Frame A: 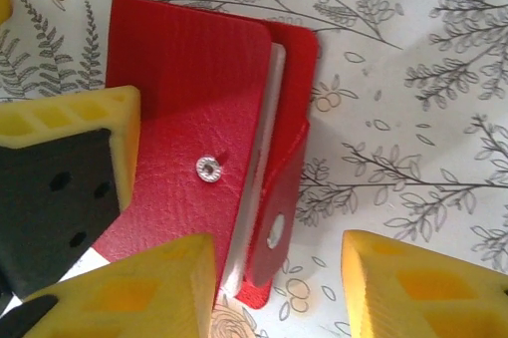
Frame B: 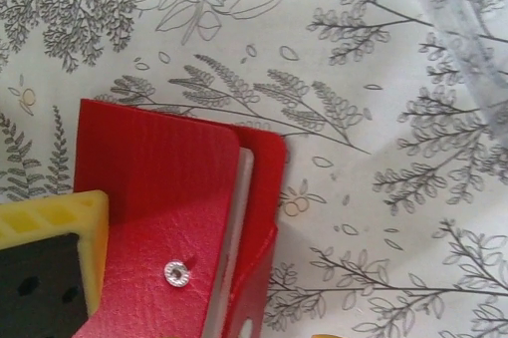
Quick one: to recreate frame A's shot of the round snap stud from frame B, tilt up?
no
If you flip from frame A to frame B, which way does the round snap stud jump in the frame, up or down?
down
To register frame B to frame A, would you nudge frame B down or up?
up
